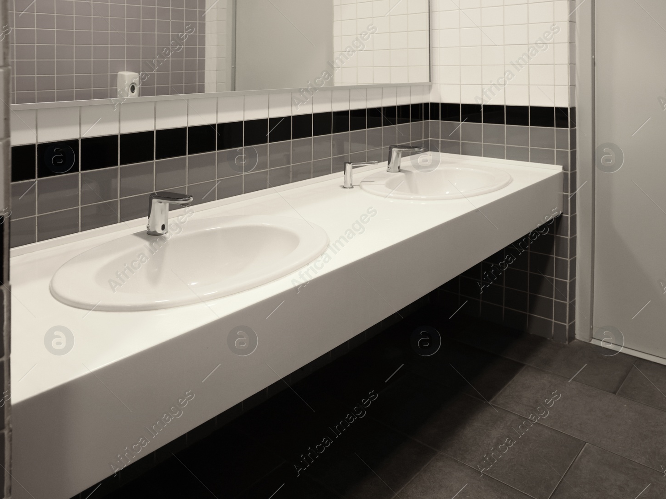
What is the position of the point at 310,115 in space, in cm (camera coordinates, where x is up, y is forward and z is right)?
(50, 203, -8)

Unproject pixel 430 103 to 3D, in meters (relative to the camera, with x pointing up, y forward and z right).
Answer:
(0.72, 2.72, 0.48)

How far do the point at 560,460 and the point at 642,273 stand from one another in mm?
1040

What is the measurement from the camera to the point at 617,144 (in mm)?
2312

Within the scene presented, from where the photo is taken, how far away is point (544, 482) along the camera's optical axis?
1.63 metres

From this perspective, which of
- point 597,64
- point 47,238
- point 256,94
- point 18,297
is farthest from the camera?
point 597,64

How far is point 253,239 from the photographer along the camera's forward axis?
1516 millimetres

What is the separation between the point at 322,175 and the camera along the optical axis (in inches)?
84.0

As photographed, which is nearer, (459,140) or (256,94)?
(256,94)

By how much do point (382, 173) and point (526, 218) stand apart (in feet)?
1.96

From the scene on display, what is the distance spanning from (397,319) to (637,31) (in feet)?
5.33

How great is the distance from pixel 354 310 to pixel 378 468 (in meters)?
0.65

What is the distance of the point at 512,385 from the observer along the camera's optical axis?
2200 millimetres

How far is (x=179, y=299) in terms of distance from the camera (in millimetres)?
1022

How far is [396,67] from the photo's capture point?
96.8 inches

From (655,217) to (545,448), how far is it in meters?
1.12

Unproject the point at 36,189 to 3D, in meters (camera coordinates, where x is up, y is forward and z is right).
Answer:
(0.14, 1.30, -0.70)

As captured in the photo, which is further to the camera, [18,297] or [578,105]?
[578,105]

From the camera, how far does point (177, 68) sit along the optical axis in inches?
59.9

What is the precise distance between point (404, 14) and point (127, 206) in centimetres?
160

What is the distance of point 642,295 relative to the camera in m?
2.38

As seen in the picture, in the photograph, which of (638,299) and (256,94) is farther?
(638,299)

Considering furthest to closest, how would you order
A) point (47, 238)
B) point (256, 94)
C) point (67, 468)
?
point (256, 94) → point (47, 238) → point (67, 468)
